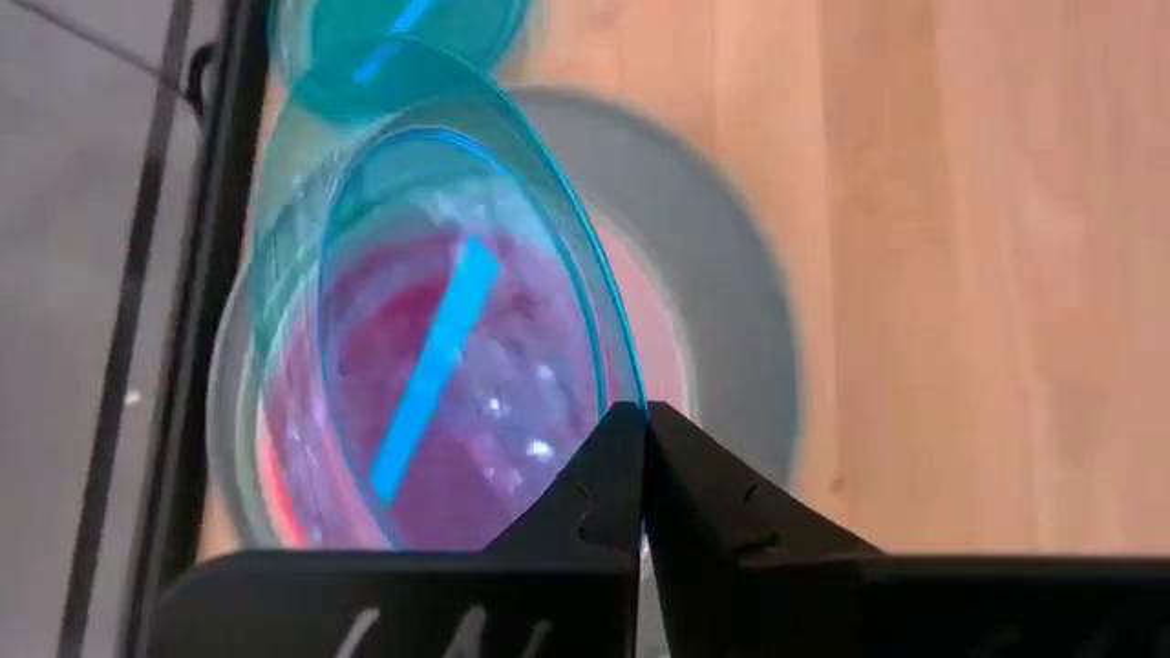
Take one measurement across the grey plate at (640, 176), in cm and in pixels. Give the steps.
Real span ≈ 17.0 cm
Opposite edges: (600, 100), (795, 448)
Span in pixels = sqrt((795 - 600)^2 + (448 - 100)^2) = 399 px
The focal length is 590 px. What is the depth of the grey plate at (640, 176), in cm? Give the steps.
Depth = focal length * real span / span in pixels = 590 * 17.0 / 399 = 25.1 cm
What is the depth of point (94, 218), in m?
1.525
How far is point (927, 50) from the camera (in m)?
0.252
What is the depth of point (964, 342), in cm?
22.8
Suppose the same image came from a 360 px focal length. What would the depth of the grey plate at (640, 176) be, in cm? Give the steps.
Depth = focal length * real span / span in pixels = 360 * 17.0 / 399 = 15.3 cm
